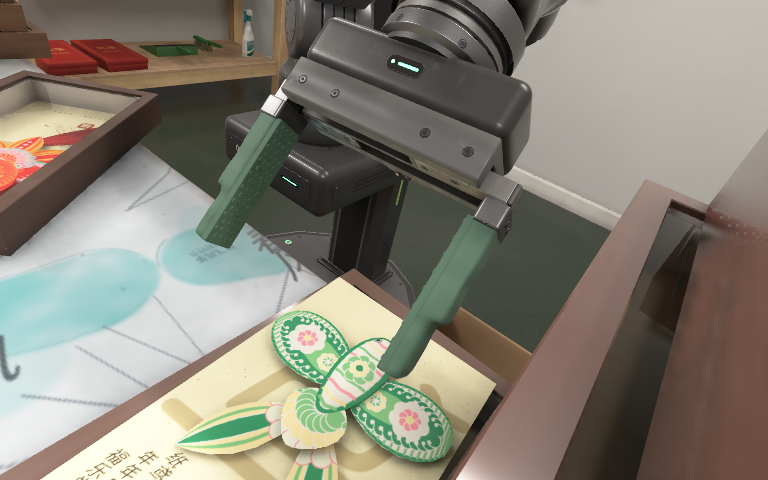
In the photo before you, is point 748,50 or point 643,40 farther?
point 643,40

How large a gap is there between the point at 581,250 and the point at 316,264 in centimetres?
142.4

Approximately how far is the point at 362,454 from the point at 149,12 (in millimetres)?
3009

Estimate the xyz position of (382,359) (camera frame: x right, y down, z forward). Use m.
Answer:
(-0.001, 0.049, 0.170)

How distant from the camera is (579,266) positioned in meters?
1.871

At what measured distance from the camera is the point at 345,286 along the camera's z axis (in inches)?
13.86

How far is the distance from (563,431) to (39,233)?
0.478 metres

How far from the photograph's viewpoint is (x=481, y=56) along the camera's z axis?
18.0cm

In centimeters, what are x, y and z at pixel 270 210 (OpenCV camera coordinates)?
(-48.4, -12.6, 174.7)

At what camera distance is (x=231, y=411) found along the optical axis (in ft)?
0.795

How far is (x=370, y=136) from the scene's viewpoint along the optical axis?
189 mm

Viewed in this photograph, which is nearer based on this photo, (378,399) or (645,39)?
(378,399)

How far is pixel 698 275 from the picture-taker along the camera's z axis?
0.135 m

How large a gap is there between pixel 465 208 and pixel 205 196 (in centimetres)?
173.0

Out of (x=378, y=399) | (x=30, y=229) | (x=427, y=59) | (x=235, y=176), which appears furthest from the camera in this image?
(x=30, y=229)

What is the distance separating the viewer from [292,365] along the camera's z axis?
0.273 m

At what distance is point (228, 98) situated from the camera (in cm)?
265.5

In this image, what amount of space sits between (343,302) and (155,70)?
2.307 m

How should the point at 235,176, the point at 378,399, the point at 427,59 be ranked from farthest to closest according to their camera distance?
the point at 378,399
the point at 235,176
the point at 427,59

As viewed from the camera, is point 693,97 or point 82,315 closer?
point 82,315

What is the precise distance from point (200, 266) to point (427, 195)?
70.78 inches

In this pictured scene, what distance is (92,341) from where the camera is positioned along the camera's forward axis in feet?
1.022

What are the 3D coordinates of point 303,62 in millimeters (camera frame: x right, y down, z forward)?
(-40, -88, 203)
